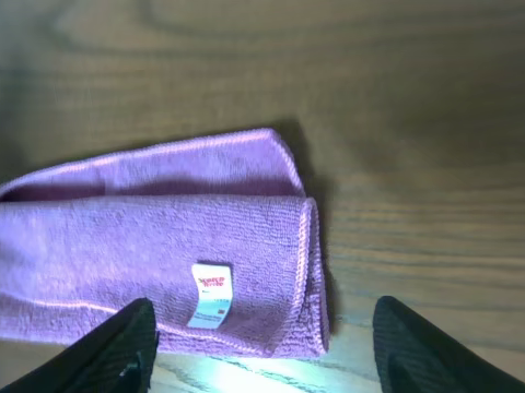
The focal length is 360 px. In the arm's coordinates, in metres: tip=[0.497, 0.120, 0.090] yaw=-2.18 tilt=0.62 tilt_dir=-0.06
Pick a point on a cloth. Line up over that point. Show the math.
Cloth: at (90, 235)
Spot straight below the gripper: (323, 278)
Error right in the image: about -0.142 m
Error up in the image: about 0.020 m
Image right, in the arm's axes = (cos(yaw), sin(yaw)) = (cos(-2.18), sin(-2.18)) = (-0.572, -0.820)
Image up, in the arm's axes = (-sin(yaw), cos(yaw)) = (0.820, -0.572)
Move = error right * image right + error up * image up = -0.142 * (-0.572, -0.820) + 0.020 * (0.820, -0.572) = (0.098, 0.105) m
Target = tip + move = (0.497, 0.120) + (0.098, 0.105) = (0.595, 0.225) m
Distance to move = sqrt(0.098^2 + 0.105^2) = 0.144 m
Lined up before moving (within 0.02 m)? 0.144 >= 0.02, so no
